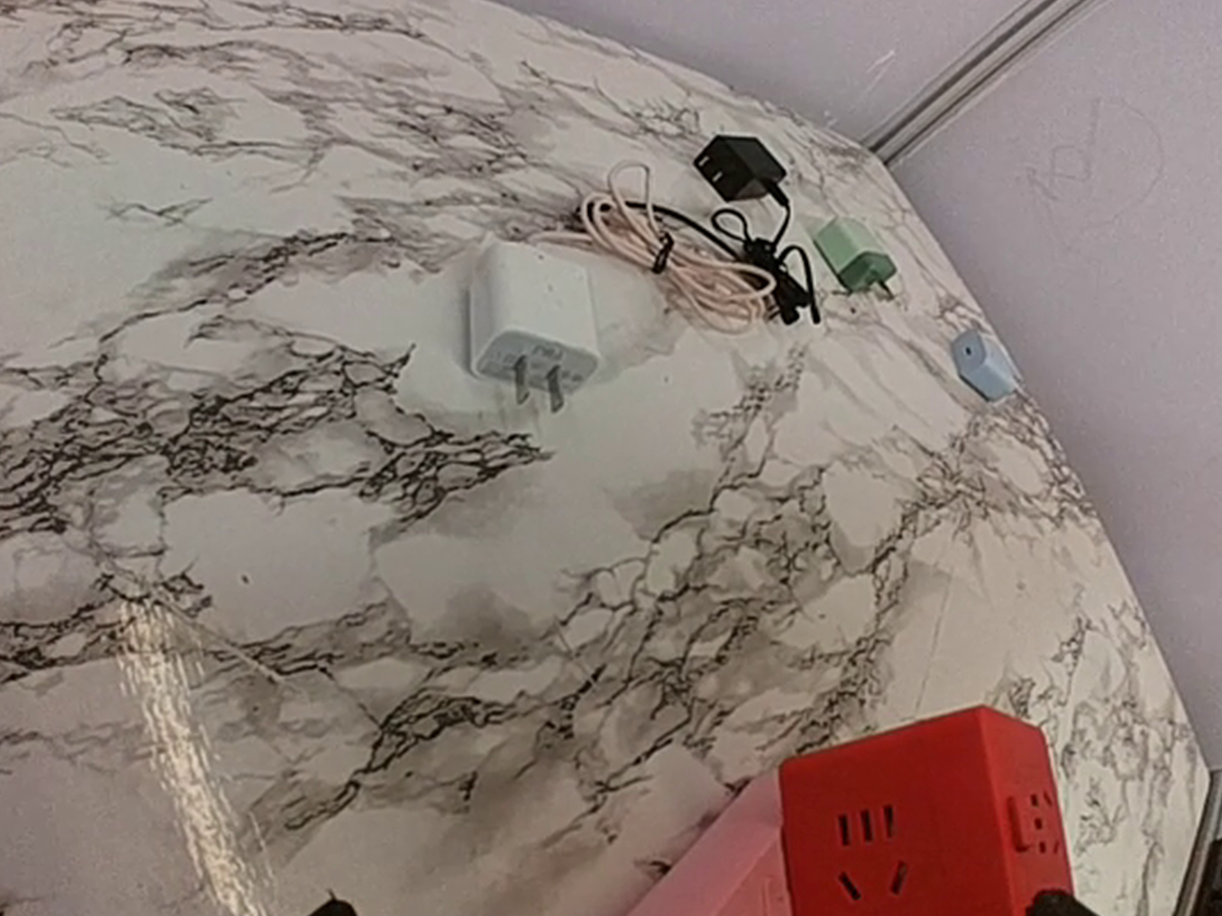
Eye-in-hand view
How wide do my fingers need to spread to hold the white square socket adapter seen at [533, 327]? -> About 0.042 m.
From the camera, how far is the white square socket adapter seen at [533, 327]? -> About 0.234 m.
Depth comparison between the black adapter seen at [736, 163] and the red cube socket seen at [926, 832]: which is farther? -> The black adapter.
